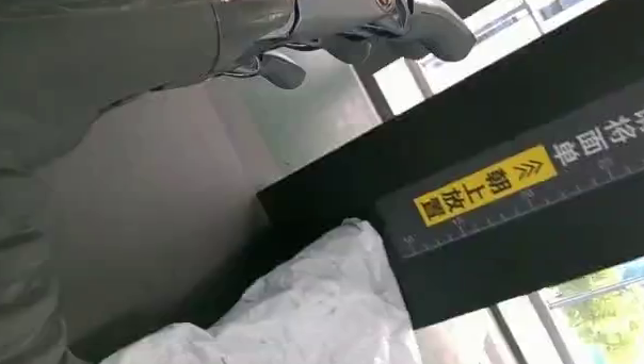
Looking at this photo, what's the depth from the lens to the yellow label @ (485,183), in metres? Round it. 0.28
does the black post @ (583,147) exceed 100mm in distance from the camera Yes.
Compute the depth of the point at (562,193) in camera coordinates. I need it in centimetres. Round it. 26
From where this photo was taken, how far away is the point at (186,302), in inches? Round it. 11
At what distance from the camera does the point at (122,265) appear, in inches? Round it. 10
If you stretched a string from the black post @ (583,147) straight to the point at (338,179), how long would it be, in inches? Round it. 6
